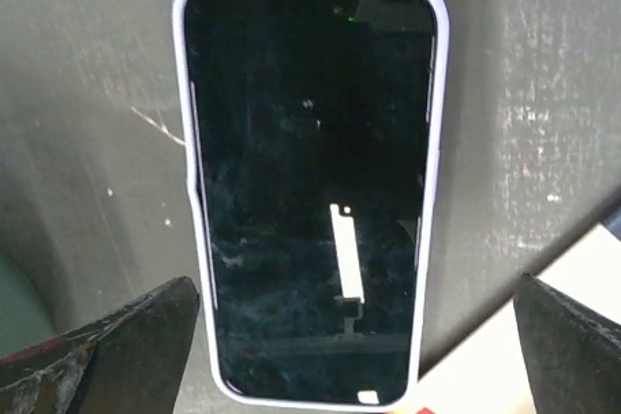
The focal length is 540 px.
- Work out how far the gripper fingertips are from the phone seen at <309, 183>.
- 3.6 centimetres
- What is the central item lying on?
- a scuffed grey surface
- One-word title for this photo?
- Phone
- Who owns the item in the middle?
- The photo doesn't show who owns it.
